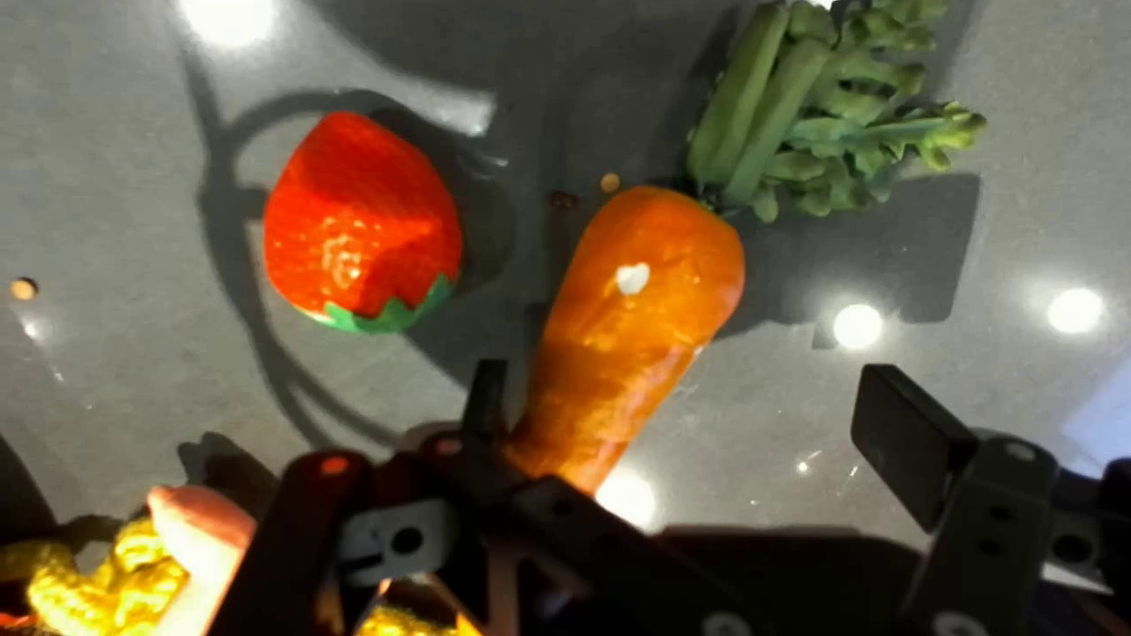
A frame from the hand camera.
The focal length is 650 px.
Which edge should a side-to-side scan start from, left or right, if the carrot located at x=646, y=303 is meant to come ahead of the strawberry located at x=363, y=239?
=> right
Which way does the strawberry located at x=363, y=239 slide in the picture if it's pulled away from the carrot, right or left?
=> left
